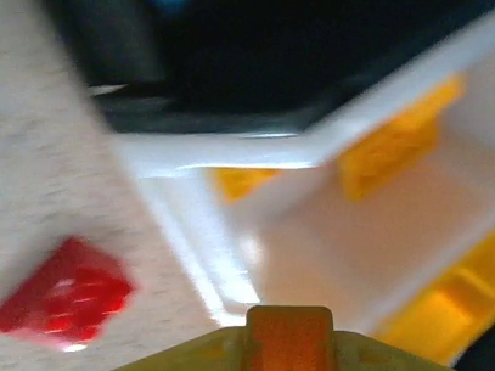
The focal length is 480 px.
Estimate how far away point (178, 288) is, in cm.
24.3
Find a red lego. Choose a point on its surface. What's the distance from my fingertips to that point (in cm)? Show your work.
Where the fingertips would meet: pixel (288, 354), depth: about 9.3 cm
Red lego: pixel (58, 309), depth: about 17.9 cm
Ahead = object depth - fingertip depth = 17.9 - 9.3 = 8.6 cm
Right of the fingertips: about -8.6 cm
Down from the fingertips: about 1.5 cm
Total distance = sqrt(ahead^2 + right^2 + down^2) = sqrt(8.6^2 + (-8.6)^2 + 1.5^2) = 12.3 cm
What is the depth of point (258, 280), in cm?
23.1
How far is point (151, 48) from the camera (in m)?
0.126
